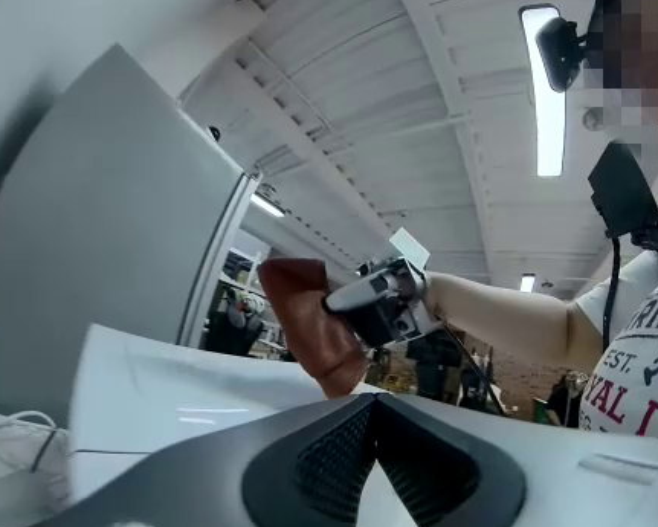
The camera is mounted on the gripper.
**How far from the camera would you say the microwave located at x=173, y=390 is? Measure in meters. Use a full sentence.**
The distance from the camera to the microwave located at x=173, y=390 comes out to 0.18 m.

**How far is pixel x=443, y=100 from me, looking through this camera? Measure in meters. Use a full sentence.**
From the viewpoint of this photo, pixel x=443, y=100 is 1.50 m away.

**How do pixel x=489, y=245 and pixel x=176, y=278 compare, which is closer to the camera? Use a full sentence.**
Of pixel x=176, y=278 and pixel x=489, y=245, the one nearer the lens is pixel x=176, y=278.

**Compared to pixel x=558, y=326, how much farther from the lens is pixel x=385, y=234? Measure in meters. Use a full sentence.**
In this image, pixel x=385, y=234 is behind pixel x=558, y=326 by roughly 3.32 m.

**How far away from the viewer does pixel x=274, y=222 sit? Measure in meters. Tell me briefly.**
The camera is separated from pixel x=274, y=222 by 4.49 m.

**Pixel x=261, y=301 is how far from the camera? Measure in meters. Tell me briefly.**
Judging by eye, pixel x=261, y=301 is 2.14 m from the camera.

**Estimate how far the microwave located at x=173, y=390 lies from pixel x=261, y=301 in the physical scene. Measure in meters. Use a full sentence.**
From pixel x=261, y=301 to the microwave located at x=173, y=390 it is 2.04 m.

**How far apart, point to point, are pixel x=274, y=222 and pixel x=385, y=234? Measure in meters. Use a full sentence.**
The real-world distance between pixel x=274, y=222 and pixel x=385, y=234 is approximately 2.18 m.

